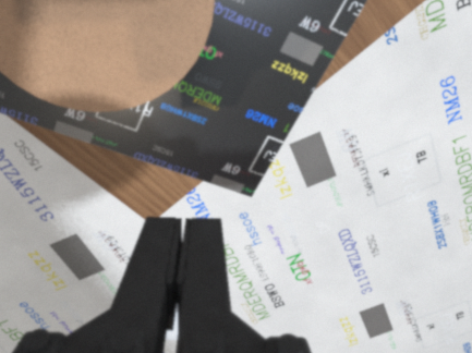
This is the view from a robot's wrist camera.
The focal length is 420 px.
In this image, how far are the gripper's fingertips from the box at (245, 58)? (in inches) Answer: Approximately 2.9 in.
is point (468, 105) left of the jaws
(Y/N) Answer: N
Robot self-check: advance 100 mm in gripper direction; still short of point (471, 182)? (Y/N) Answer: Y
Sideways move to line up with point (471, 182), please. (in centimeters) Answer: Looks like 17.1 cm to the right.
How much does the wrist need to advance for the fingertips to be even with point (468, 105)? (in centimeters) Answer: Approximately 13.5 cm.
